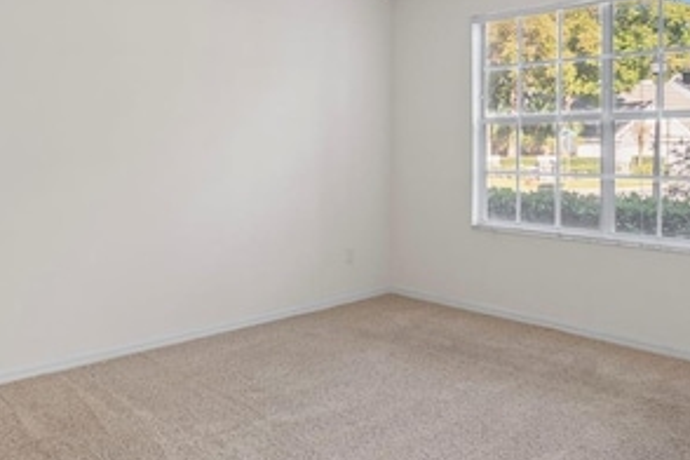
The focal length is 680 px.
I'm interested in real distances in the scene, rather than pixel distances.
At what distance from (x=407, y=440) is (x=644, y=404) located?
124 cm

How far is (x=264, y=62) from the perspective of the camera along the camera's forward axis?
461 cm

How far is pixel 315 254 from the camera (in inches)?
202

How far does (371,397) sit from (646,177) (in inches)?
89.8

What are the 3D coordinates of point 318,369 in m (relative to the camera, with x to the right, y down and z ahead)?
(-0.16, 0.76, 3.85)

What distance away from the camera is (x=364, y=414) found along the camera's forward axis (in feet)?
10.6

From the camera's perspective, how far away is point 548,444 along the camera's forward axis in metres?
2.95

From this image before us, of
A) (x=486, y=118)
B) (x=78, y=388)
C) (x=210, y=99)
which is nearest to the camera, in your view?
(x=78, y=388)

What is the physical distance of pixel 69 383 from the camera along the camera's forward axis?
356 cm

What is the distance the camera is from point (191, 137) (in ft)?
13.9

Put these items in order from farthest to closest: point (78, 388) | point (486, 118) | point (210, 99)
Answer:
point (486, 118) > point (210, 99) > point (78, 388)

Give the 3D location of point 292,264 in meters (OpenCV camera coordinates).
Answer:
(-0.39, 0.23, 4.97)

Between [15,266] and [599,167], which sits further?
[599,167]

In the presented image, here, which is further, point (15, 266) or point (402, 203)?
point (402, 203)

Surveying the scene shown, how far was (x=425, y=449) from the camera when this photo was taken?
289 cm

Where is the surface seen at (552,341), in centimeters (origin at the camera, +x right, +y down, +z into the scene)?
(129, 68, 443)

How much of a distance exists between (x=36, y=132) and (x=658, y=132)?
365cm

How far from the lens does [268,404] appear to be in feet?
10.9

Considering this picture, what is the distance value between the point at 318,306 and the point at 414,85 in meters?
1.89

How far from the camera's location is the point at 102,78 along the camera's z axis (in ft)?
12.4

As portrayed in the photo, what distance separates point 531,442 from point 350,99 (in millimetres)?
3068

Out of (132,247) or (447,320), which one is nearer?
(132,247)

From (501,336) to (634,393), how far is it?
1.06 metres
